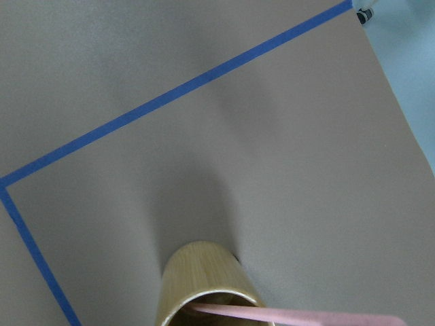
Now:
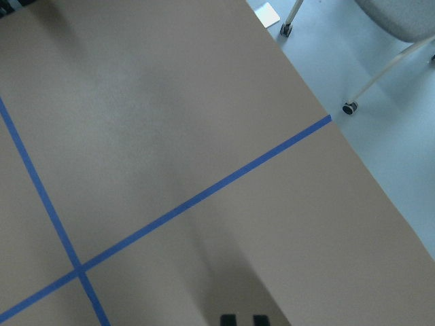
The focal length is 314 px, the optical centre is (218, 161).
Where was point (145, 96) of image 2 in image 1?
out of view
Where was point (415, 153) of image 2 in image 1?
[425, 77]
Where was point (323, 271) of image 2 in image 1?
[308, 206]
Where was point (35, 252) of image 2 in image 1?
out of view
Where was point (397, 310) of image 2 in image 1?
[388, 256]
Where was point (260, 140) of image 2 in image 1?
[248, 26]
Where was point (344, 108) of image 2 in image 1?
[358, 15]
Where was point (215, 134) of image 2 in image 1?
[184, 11]
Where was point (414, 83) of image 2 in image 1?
out of view
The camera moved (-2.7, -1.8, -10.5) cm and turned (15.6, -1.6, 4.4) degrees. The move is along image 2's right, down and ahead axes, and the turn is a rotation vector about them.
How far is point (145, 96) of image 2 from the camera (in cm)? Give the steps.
Match in image 1: out of view, so can't triangulate
Depth by eye ≈ 45.5 cm
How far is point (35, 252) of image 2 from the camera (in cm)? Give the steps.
Match in image 1: out of view, so can't triangulate
Depth by eye ≈ 40.6 cm
